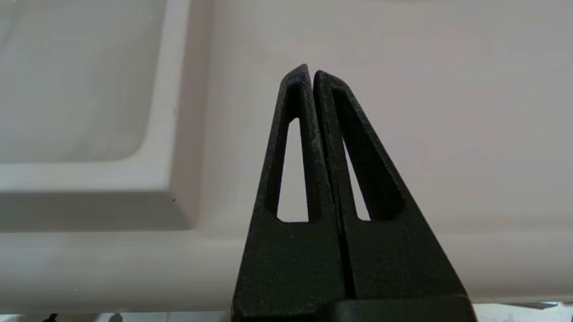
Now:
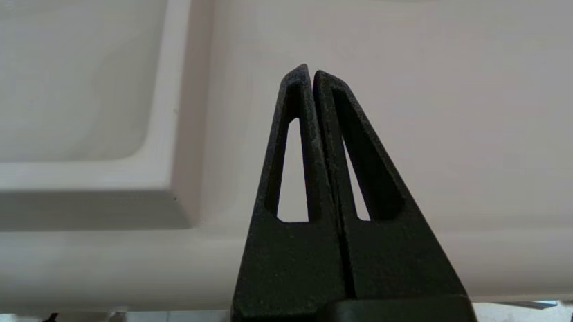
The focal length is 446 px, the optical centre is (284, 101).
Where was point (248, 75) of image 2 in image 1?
[248, 75]
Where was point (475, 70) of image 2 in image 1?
[475, 70]
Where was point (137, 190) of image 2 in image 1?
[135, 191]
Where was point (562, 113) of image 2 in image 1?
[564, 113]
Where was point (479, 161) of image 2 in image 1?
[479, 162]
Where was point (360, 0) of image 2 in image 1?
[360, 0]
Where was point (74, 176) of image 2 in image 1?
[72, 176]
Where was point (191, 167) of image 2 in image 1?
[190, 168]
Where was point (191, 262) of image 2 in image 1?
[189, 263]
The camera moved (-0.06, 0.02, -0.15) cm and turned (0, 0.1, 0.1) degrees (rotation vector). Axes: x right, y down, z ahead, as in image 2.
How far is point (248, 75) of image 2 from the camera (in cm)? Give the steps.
In image 1: (248, 75)
Lens distortion: small
With the camera's turn undone = (248, 75) rotated by (0, -0.1, -0.1) degrees = (247, 75)
Disparity in x = 247 - 248 = -1 px, too small to triangulate
Depth by eye ~ 29.4 cm
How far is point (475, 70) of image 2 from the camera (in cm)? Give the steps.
In image 1: (475, 70)
Lens distortion: small
With the camera's turn undone = (475, 70) rotated by (0, -0.1, -0.1) degrees = (474, 70)
Disparity in x = 474 - 475 = -1 px, too small to triangulate
Depth by eye ~ 29.0 cm
